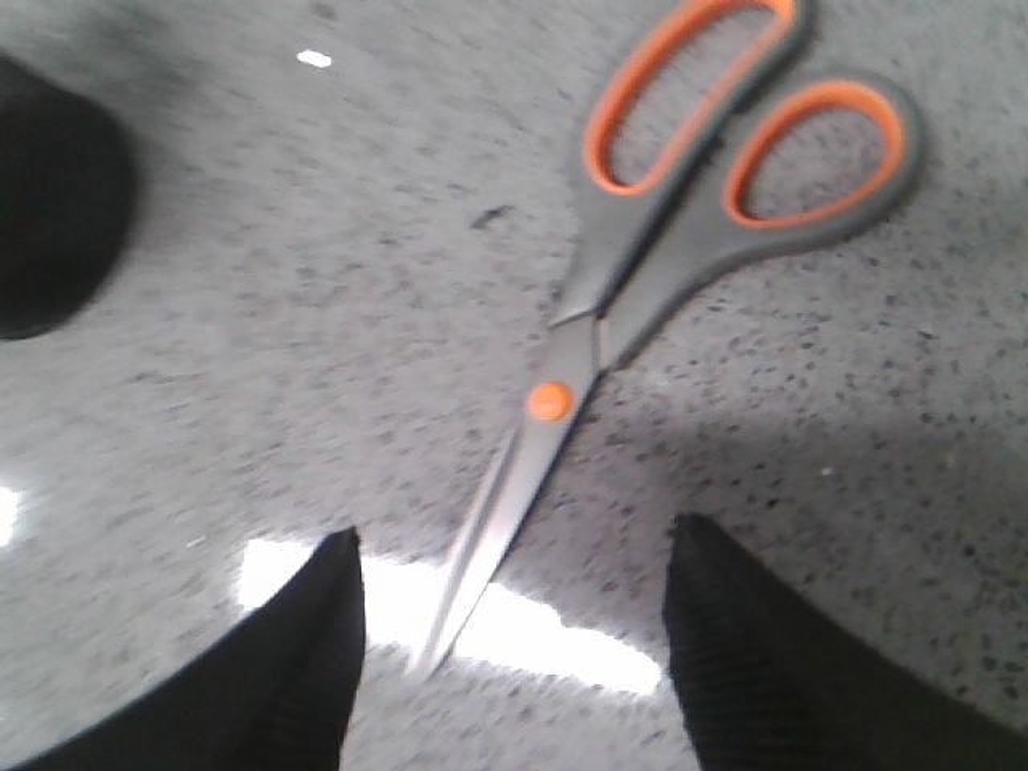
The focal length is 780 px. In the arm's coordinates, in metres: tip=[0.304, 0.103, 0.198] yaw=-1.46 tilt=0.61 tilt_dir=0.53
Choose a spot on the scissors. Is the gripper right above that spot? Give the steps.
Scissors: pixel (643, 273)
Going straight down, the gripper lands at: (614, 553)
Error right in the picture ≈ 0.013 m
Error up in the picture ≈ 0.069 m
Picture right, in the arm's axes = (cos(yaw), sin(yaw)) = (cos(-1.46), sin(-1.46)) = (0.111, -0.994)
Picture up, in the arm's axes = (-sin(yaw), cos(yaw)) = (0.994, 0.111)
Move = error right × picture right + error up × picture up = 0.013 × (0.111, -0.994) + 0.069 × (0.994, 0.111) = (0.070, -0.005) m
New position = tip + move = (0.304, 0.103) + (0.070, -0.005) = (0.374, 0.098) m
Length of the move = √(0.070² + (-0.005)²) = 0.070 m
Lined up (within 0.02 m)? 0.070 ≥ 0.02, so no
